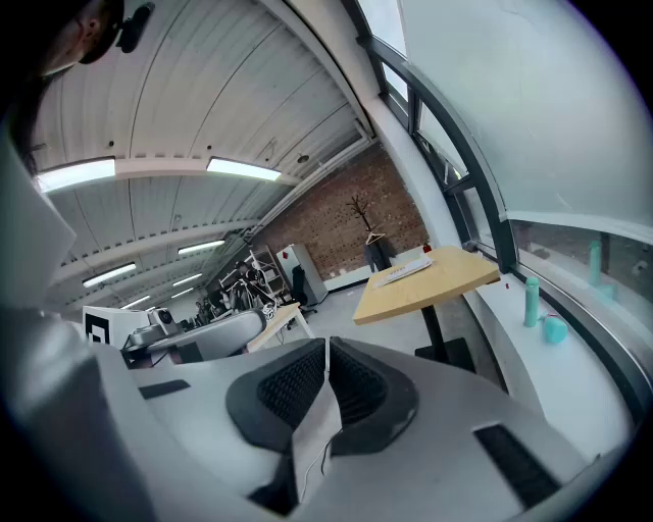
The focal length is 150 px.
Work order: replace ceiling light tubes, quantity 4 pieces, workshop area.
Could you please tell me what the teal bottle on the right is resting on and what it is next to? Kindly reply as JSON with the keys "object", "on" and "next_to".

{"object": "teal bottle", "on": "white window ledge", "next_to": "small teal object"}

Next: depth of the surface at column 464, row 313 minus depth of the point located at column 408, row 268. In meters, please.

0.34 metres.

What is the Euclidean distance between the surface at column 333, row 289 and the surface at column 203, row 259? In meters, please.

roughly 4.29 metres

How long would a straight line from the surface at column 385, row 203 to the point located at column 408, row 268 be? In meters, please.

I'd say 2.47 metres.

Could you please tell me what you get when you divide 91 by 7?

It is 13.

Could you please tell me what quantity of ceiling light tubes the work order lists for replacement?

The work order lists 4 pieces.

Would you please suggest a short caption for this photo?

Fisheye view of a bright workspace

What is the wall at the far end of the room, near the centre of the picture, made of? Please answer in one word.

Brick

